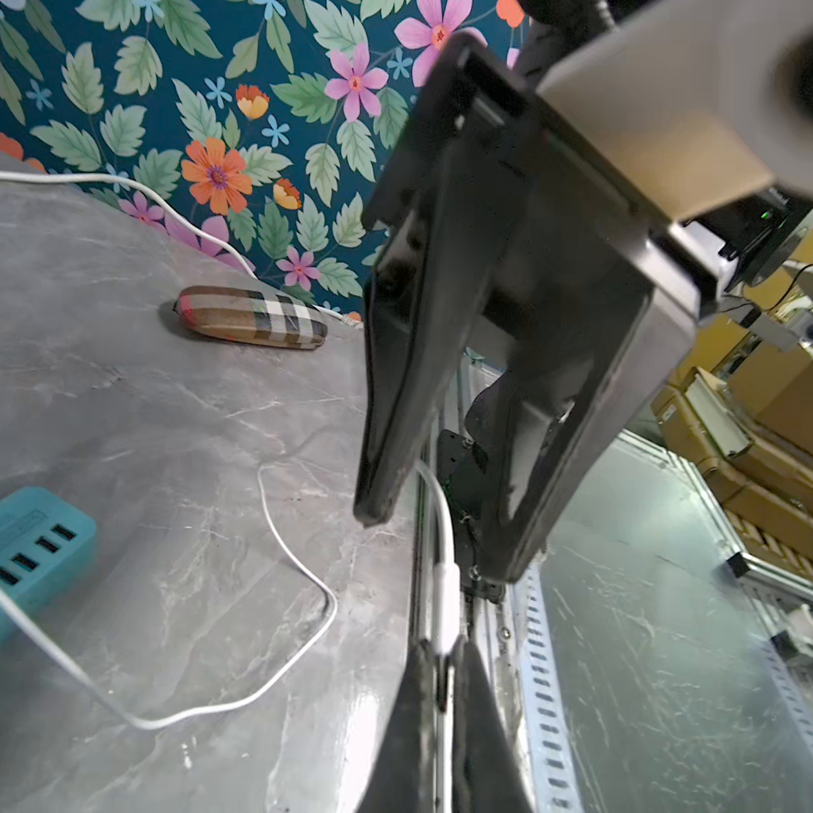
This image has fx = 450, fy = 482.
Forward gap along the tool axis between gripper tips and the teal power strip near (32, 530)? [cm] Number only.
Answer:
13.8
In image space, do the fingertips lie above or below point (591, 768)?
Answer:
Above
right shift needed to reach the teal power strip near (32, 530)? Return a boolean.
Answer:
False
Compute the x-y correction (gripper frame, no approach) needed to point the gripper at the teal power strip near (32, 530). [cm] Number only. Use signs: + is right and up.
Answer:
(-23.7, -8.5)
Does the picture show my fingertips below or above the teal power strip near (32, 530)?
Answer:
Below
